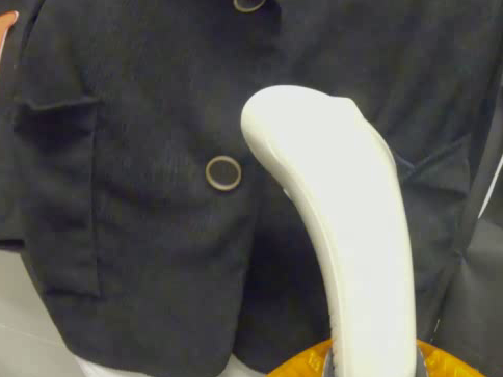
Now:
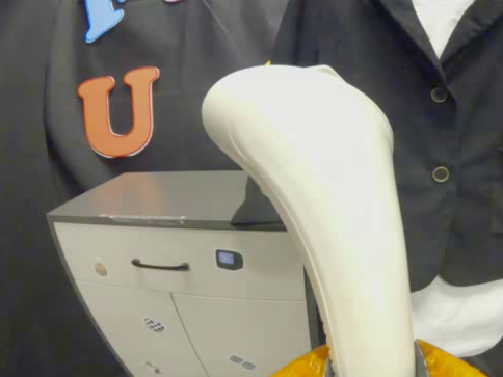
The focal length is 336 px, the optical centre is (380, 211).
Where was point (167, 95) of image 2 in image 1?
[21, 41]
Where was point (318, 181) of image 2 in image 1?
moved
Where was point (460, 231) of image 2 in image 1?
[266, 280]
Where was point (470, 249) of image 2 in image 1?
[288, 313]
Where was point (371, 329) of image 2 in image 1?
moved
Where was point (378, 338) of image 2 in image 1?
moved
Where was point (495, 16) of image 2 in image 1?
out of view
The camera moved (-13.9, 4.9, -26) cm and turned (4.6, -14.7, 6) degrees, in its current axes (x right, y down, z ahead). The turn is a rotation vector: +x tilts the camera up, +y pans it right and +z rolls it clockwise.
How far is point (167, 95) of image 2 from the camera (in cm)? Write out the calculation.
In image 1: (21, 41)
Lens distortion: too large to triangulate
Depth ~ 68.8 cm
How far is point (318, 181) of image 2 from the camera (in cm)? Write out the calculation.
In image 1: it moved, so can't triangulate
Depth ~ 12.0 cm
